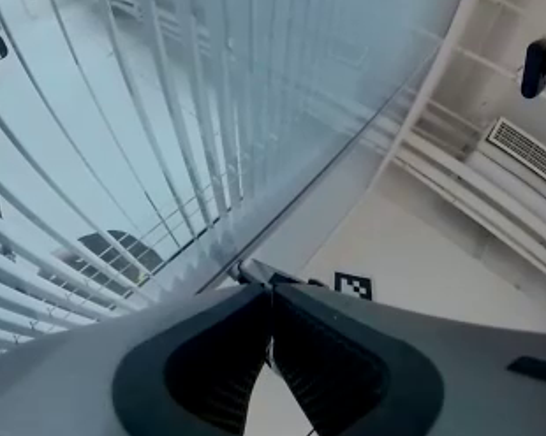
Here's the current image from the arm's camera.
<question>Quick one: pixel column 400, row 25 nearer the lens than pixel column 404, row 48? (Y/N)</question>
<answer>Y</answer>
<question>By how much does the camera's distance to pixel column 367, row 264 exceed its distance to pixel column 191, row 43? [mm]</question>
<answer>1518 millimeters</answer>
<question>From where the camera stands, is pixel column 467, row 122 or pixel column 284, row 192 closer?</question>
<answer>pixel column 284, row 192</answer>
<question>How far does the camera sit from pixel column 458, row 152? [mm]</question>
<answer>1662 millimeters</answer>
